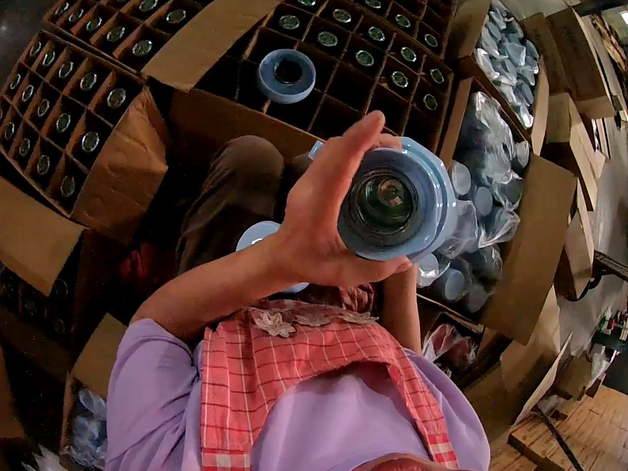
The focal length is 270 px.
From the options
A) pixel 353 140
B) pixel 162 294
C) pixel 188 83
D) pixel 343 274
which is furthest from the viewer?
pixel 188 83

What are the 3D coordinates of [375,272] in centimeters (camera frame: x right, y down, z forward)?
(4.5, 2.7, 19.2)

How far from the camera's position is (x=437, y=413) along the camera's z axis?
20.0 centimetres

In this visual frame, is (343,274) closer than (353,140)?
No

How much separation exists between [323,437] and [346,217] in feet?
0.56

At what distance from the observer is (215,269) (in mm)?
241

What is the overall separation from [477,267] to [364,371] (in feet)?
2.25

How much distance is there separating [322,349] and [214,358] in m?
0.10

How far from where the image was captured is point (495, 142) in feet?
2.16

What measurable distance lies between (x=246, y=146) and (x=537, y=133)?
1.09 meters

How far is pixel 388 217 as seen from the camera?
19.6 cm

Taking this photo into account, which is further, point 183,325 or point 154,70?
point 154,70

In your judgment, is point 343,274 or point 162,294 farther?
point 162,294

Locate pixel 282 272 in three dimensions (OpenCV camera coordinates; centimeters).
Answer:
(-2.5, 3.0, 22.0)

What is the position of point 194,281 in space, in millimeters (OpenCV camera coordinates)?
(-115, 45, 239)

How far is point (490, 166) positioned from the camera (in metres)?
0.66

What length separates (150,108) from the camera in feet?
1.57

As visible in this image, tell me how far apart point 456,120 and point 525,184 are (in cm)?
39.2

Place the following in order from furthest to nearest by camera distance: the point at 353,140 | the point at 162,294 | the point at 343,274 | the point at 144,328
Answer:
the point at 162,294 → the point at 144,328 → the point at 343,274 → the point at 353,140

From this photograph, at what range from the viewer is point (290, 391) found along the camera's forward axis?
189 millimetres

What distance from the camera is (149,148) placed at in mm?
516

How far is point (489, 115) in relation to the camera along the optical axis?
2.080ft

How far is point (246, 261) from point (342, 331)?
0.12 m
